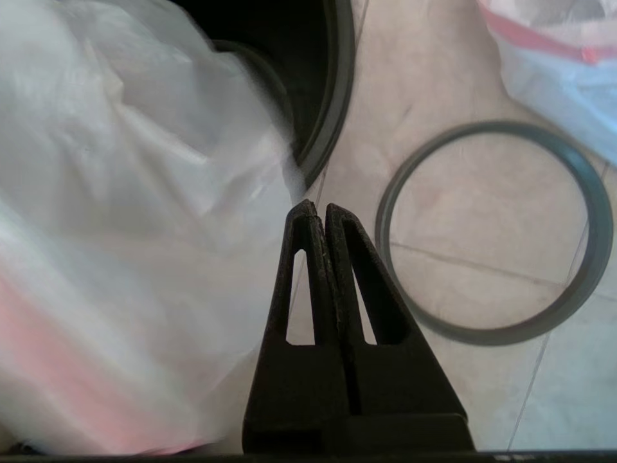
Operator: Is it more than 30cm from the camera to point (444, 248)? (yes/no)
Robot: Yes
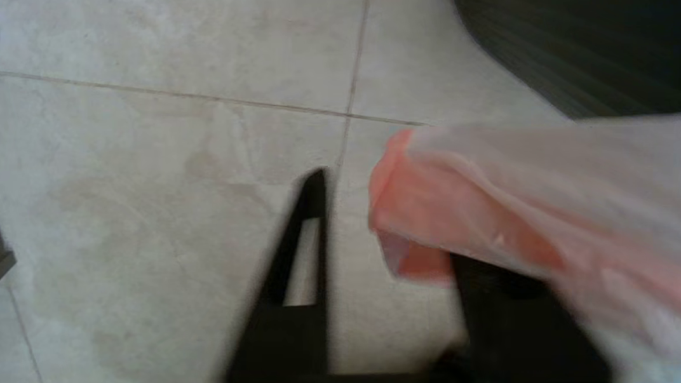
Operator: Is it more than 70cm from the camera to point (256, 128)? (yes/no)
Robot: No
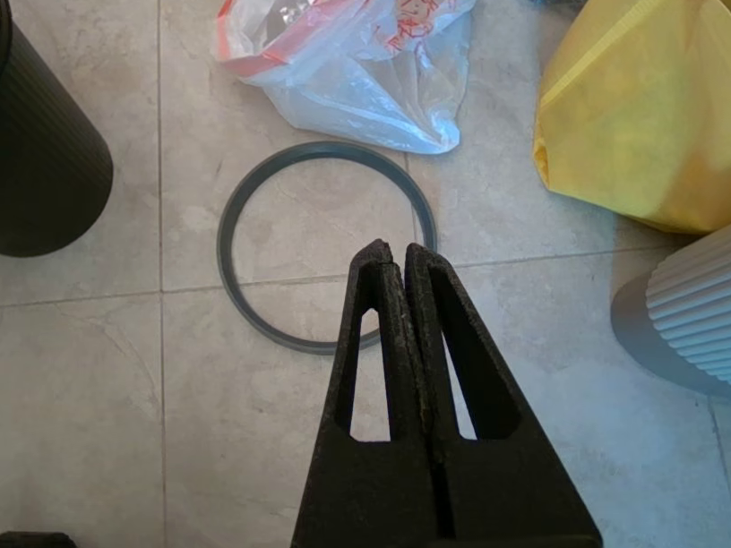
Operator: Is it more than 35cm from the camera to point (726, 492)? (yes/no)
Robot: Yes
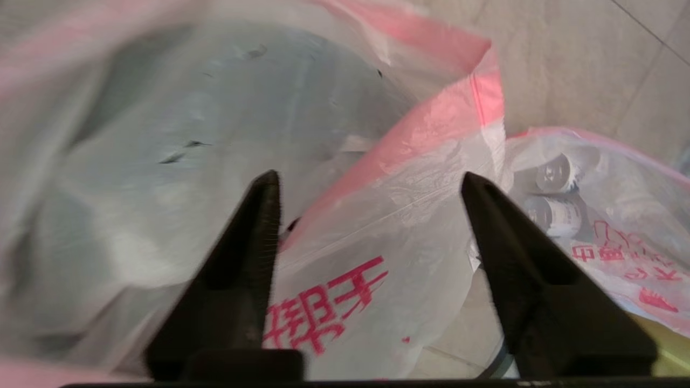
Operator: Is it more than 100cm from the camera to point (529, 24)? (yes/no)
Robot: No
